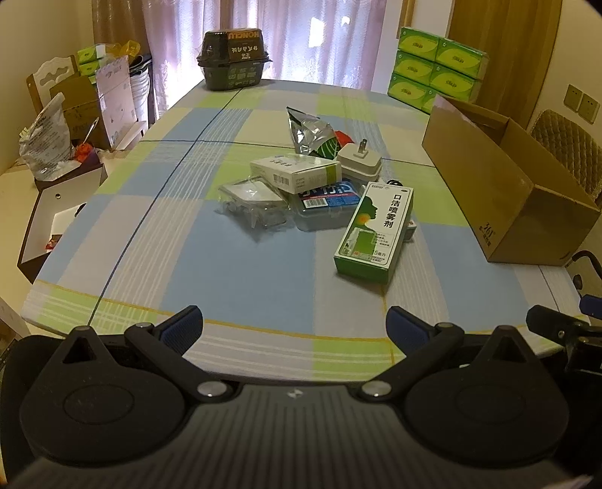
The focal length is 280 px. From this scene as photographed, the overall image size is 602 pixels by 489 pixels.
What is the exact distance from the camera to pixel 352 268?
0.273m

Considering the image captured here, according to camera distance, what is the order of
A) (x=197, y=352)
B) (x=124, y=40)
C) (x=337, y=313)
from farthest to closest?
1. (x=124, y=40)
2. (x=337, y=313)
3. (x=197, y=352)

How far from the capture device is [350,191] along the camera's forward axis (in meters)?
0.348

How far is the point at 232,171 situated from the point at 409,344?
369 mm

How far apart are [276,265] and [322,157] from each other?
7.41 inches

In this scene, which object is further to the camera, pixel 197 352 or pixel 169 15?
pixel 169 15

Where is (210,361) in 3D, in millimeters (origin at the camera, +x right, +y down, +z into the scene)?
(-72, 102, 216)

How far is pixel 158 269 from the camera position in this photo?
0.276 meters

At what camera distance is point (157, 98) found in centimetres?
150.0

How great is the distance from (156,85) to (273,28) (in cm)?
80.7

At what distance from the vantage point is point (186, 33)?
4.007 feet

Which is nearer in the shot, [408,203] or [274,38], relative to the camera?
[408,203]

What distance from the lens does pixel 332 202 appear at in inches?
12.91

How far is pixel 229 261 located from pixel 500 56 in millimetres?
1095

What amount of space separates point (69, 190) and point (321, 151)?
787mm

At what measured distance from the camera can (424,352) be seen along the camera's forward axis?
76mm

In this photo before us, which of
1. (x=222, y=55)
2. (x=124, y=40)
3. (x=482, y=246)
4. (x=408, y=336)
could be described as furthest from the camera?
(x=124, y=40)

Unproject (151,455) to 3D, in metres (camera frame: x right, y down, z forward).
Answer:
(-0.027, 0.040, 0.036)

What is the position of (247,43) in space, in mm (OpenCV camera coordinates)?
(-128, -526, 607)

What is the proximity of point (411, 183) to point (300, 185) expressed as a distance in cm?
22.7

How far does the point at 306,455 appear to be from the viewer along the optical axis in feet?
0.134

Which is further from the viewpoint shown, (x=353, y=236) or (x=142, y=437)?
(x=353, y=236)

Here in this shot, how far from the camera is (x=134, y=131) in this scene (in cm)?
120.7
